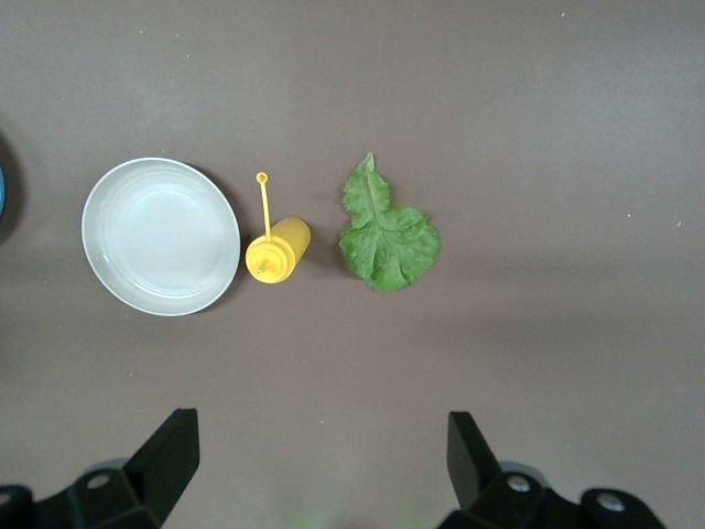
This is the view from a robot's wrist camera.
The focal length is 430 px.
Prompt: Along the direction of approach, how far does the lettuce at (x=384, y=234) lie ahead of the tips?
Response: around 37.3 cm

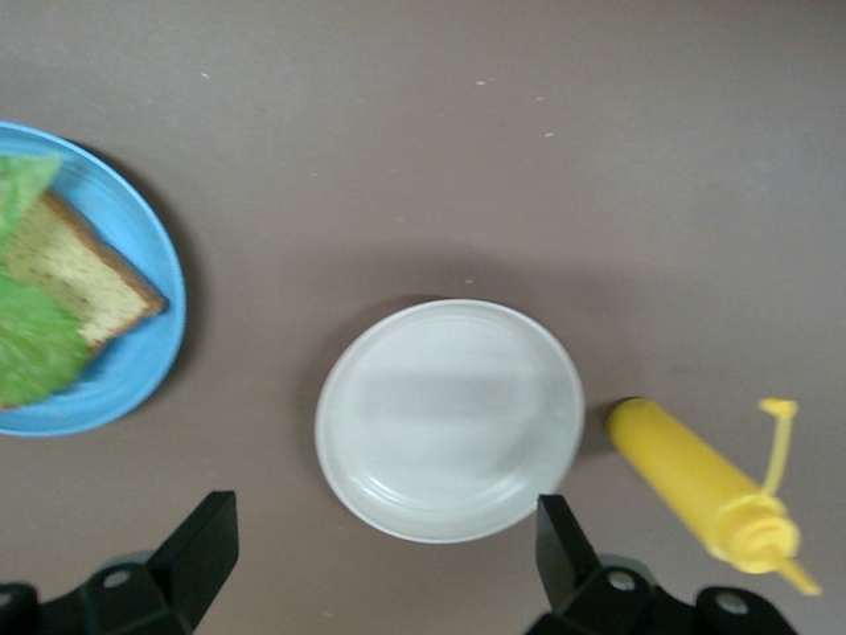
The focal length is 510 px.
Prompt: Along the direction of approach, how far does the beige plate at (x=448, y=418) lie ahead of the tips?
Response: around 23.0 cm

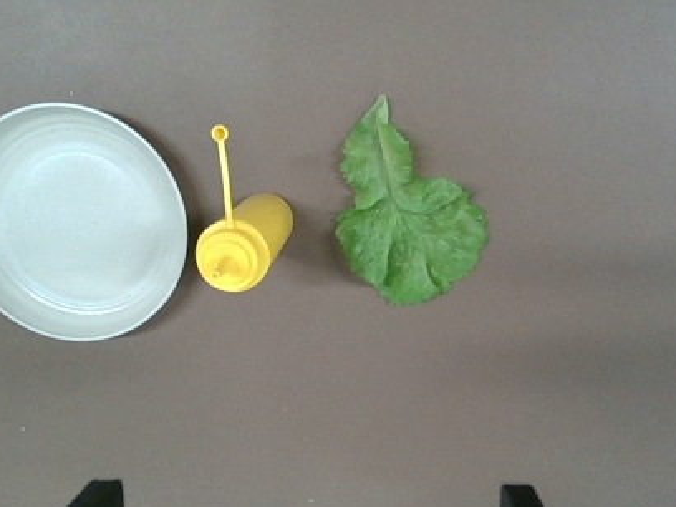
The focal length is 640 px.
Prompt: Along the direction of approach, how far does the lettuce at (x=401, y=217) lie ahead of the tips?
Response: around 37.5 cm

